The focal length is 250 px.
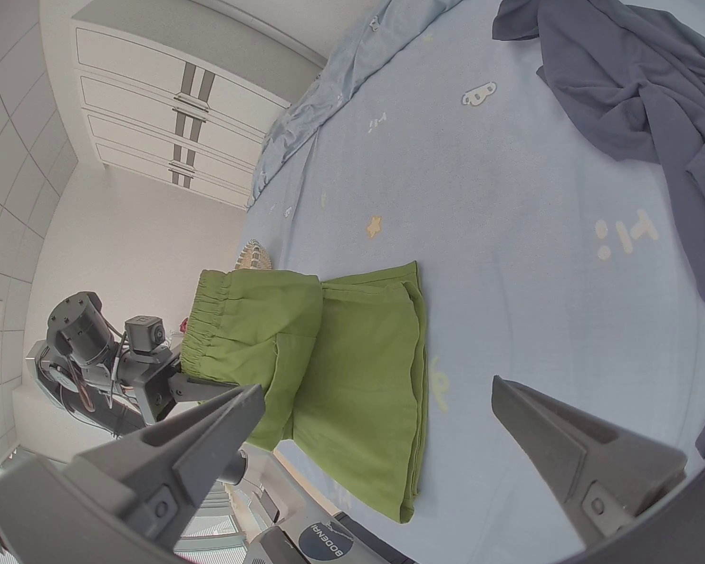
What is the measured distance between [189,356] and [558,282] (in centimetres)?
34.5

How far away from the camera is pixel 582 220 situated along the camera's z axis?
144 millimetres

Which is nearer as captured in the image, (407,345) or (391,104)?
(407,345)

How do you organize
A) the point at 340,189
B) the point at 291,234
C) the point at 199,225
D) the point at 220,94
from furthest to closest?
the point at 199,225 > the point at 220,94 > the point at 291,234 > the point at 340,189

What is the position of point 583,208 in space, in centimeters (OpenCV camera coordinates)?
(18.5, -5.7, 14.4)

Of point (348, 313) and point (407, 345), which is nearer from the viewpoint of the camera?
point (407, 345)

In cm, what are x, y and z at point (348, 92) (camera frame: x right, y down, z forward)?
(-2.0, -52.2, 57.2)

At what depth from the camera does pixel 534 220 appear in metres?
0.18

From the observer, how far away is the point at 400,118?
0.37 metres

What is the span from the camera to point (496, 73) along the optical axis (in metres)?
0.22

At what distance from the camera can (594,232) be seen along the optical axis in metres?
0.14

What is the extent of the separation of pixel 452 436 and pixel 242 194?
2566mm

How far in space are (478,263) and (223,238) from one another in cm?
298.5

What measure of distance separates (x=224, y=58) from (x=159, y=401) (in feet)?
5.27

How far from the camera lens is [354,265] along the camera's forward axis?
0.39m

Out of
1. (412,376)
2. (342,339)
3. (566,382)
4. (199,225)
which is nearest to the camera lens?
(566,382)

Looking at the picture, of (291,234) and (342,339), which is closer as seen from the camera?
(342,339)

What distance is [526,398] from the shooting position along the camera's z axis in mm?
65

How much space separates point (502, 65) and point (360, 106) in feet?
1.24

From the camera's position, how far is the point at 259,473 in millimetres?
456

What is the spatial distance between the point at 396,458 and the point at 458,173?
0.32 metres

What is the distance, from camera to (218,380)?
228 millimetres

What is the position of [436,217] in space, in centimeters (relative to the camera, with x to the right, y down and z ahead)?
(9.8, -7.5, 27.2)
